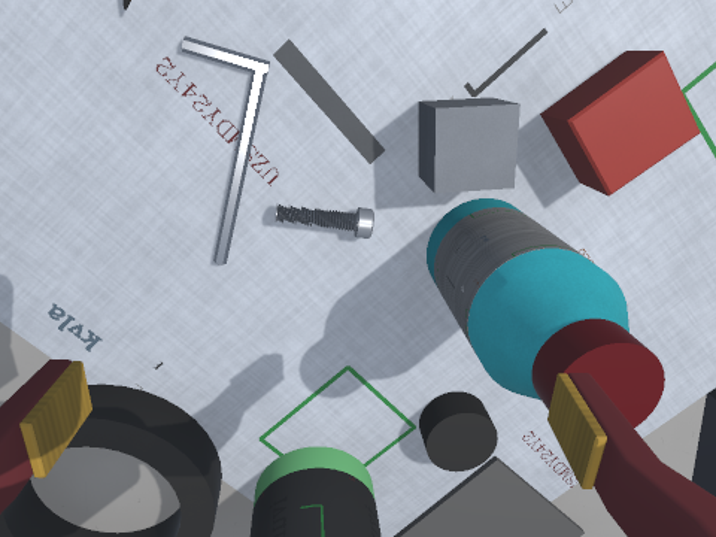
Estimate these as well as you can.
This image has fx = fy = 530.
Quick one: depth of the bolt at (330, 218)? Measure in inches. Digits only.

8.4

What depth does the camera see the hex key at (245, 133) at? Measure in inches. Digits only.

7.9

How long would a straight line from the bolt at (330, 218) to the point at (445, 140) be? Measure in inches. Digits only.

2.2

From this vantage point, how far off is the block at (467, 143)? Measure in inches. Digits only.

7.3

